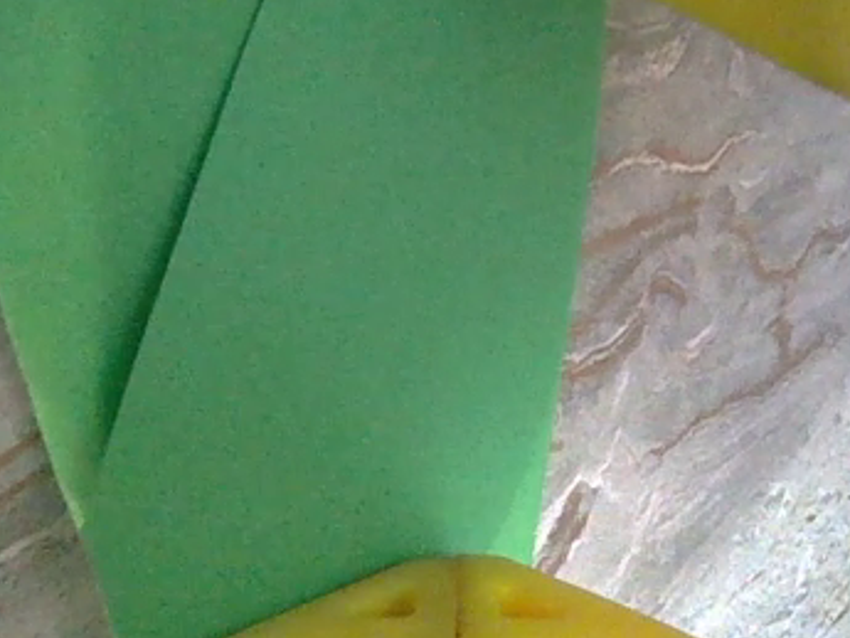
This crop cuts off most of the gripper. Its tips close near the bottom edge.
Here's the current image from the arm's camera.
In the wrist camera view, aligning the jaws with the green paper at (338,407) takes a move of 0.9 centimeters to the left and 2.6 centimeters up.
